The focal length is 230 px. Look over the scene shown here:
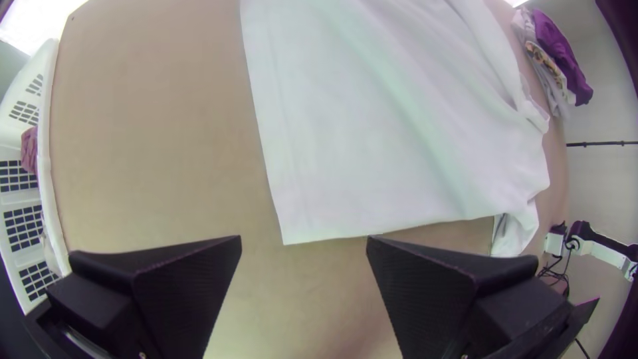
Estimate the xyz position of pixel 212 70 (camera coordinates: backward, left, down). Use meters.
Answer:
(-0.190, 0.087, -0.109)

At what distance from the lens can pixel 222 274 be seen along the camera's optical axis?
89mm

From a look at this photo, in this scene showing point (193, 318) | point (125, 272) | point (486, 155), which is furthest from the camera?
point (486, 155)

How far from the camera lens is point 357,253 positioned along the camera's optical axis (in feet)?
0.718

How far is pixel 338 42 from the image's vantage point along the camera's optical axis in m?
0.207

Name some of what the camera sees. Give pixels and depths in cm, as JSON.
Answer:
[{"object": "shirt", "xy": [371, 119], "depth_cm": 21.6}]

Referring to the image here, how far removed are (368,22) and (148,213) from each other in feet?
1.036

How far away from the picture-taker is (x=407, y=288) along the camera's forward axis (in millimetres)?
72

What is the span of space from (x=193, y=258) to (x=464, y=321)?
0.084 meters

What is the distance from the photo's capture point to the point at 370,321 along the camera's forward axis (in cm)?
22.6

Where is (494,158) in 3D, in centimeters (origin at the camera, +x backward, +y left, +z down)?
(-24.7, -28.0, -3.7)

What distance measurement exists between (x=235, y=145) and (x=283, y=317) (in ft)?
0.584

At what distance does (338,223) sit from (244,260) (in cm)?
9.5

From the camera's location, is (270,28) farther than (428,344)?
Yes

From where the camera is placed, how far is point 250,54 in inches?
7.65

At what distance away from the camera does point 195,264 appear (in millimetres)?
68

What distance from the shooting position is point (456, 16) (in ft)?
0.777

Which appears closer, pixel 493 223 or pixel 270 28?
pixel 270 28
